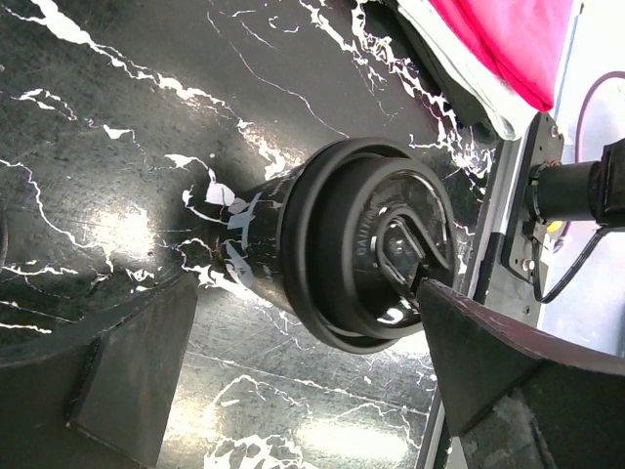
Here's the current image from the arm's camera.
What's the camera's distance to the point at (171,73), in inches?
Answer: 8.1 in
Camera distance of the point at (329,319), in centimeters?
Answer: 13.9 cm
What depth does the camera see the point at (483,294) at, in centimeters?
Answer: 39.2 cm
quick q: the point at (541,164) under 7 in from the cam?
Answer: no
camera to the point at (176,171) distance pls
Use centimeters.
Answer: 20.8 cm
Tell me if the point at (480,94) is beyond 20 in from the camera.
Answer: no
